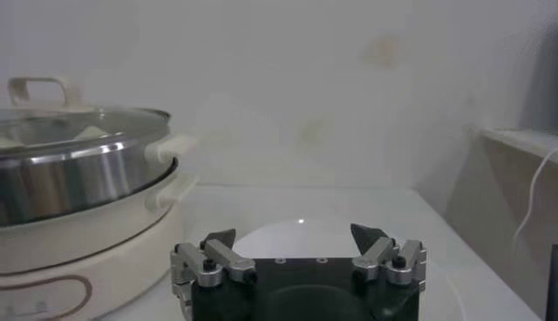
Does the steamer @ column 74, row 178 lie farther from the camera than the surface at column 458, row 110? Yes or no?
no
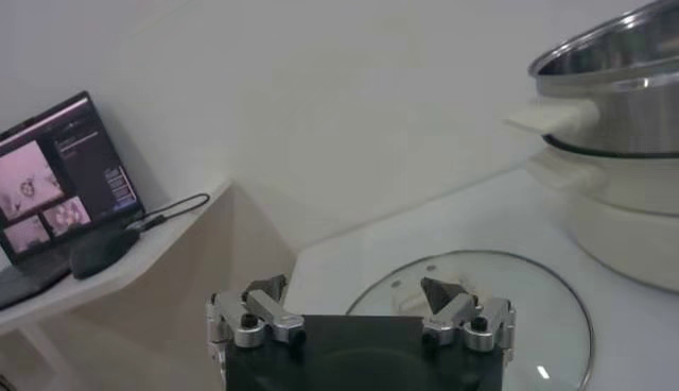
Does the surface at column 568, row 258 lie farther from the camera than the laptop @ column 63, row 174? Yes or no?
no
